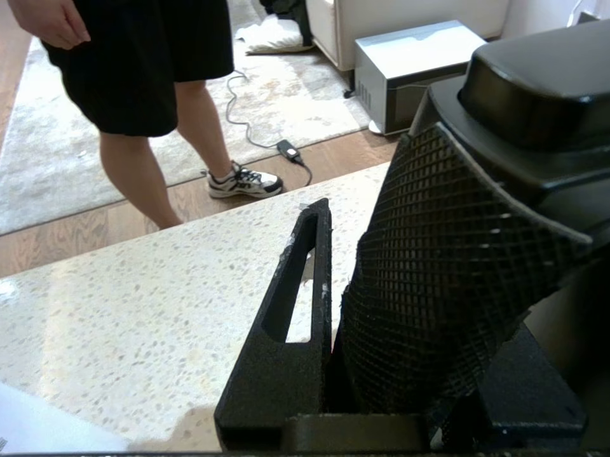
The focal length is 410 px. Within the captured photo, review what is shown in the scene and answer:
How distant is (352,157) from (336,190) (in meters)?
1.32

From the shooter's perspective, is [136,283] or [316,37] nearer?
[136,283]

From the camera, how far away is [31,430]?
219 millimetres

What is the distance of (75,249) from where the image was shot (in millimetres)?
1447

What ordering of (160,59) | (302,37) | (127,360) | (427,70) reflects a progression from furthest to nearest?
(302,37) > (427,70) > (160,59) > (127,360)

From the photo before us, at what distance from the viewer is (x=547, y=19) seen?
1.59m

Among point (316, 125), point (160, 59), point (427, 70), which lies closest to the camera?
point (160, 59)

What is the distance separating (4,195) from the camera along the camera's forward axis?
5.425 feet

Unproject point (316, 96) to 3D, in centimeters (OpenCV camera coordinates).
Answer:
(5.5, -61.4, 191.3)

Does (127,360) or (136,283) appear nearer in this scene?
(127,360)

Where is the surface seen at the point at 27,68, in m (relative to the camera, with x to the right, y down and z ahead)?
(-1.501, -0.866, 2.338)

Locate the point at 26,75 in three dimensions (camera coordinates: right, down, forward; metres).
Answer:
(-1.476, -0.816, 2.294)

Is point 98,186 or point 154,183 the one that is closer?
point 154,183

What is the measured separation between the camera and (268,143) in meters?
1.72

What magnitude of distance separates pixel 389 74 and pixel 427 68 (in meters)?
0.14

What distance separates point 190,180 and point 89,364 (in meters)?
1.45

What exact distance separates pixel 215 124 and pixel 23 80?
1.56m

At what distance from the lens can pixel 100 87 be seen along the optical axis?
0.89 meters

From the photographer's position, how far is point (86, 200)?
1.59 m

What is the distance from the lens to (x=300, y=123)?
178.9 centimetres

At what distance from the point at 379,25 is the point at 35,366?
1.72m

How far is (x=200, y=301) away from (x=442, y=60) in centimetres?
151.5

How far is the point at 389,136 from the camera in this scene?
1.66 m
